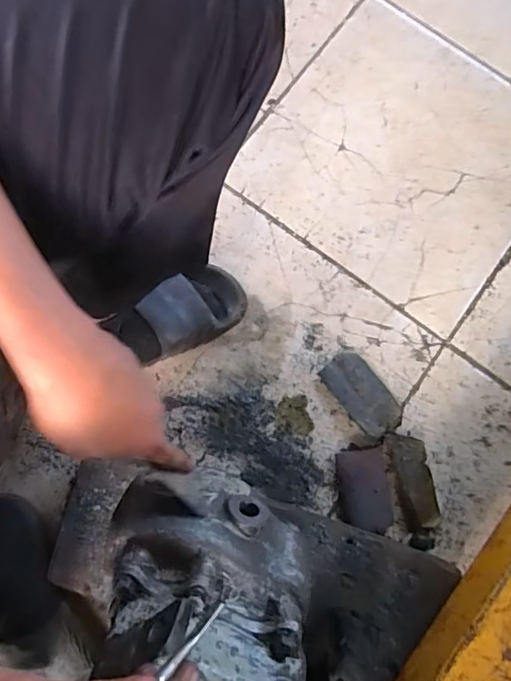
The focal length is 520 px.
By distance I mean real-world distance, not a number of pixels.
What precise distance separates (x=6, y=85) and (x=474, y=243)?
0.598 meters

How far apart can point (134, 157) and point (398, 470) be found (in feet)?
1.647

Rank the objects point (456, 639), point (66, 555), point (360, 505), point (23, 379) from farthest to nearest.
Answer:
1. point (360, 505)
2. point (66, 555)
3. point (456, 639)
4. point (23, 379)

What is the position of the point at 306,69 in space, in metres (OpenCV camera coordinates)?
(0.075, -0.397, 0.761)

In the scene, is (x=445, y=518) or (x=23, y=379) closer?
(x=23, y=379)

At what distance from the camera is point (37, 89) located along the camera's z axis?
33.9 cm

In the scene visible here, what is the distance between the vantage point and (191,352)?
2.262 feet

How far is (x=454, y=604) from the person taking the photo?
53.8cm

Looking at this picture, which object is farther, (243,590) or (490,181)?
(490,181)

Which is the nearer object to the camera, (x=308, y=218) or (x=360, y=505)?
(x=360, y=505)

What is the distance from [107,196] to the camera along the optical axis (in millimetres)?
369

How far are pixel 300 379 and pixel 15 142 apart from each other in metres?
0.448

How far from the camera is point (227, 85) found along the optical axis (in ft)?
1.110

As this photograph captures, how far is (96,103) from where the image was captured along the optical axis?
1.121ft

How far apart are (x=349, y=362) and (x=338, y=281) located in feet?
0.377

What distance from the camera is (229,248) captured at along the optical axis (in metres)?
0.717

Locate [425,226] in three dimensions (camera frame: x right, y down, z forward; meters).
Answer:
(0.236, -0.158, 0.723)

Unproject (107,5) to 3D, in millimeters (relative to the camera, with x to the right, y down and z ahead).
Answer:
(-92, -207, 321)

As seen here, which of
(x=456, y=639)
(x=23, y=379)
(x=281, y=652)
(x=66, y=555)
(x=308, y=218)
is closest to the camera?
(x=23, y=379)

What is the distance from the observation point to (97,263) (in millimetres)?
426

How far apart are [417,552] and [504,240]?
1.404ft

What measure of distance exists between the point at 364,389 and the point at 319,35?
52.5cm

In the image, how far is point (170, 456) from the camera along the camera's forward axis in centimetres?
42.1
